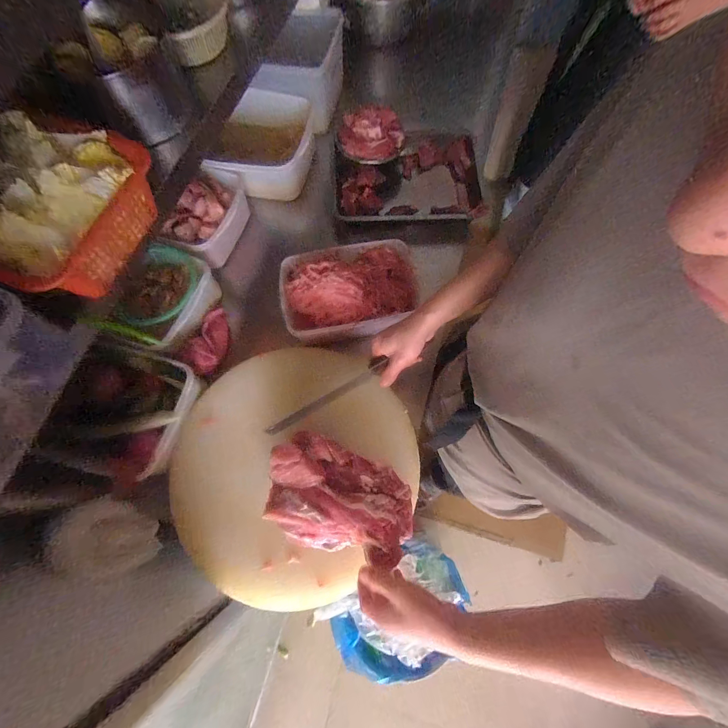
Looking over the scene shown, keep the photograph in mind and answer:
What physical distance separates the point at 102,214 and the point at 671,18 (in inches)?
43.05

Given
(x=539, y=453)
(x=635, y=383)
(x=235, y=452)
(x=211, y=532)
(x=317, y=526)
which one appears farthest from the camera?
(x=235, y=452)

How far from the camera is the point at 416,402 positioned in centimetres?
70.3

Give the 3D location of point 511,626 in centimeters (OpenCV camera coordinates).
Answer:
(16.0, 28.5, 35.7)

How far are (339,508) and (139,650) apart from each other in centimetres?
38.5

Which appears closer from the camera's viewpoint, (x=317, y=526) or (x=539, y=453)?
(x=539, y=453)

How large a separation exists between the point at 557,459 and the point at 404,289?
0.42m

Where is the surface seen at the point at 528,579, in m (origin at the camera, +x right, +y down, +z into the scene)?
(0.636, 0.830, 1.270)

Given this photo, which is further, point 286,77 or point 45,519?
point 286,77

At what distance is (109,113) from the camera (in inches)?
19.38

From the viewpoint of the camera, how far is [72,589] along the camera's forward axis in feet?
1.62

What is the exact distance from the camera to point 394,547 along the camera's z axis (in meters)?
0.47

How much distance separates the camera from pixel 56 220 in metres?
0.39

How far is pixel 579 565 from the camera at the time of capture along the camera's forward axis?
1263mm

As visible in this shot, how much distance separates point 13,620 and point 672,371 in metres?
0.79

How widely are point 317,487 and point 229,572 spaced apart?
20.2 cm

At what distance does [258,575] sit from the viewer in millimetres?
514

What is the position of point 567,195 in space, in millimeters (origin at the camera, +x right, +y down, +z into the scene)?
(155, -129, 251)

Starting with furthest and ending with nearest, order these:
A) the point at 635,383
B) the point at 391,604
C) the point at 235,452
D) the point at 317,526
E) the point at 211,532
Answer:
the point at 235,452 → the point at 211,532 → the point at 317,526 → the point at 391,604 → the point at 635,383

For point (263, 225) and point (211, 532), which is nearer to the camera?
point (211, 532)

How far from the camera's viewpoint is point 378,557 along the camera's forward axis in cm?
45.8

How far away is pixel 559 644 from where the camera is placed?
0.33 meters

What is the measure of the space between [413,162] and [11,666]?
1.13 m
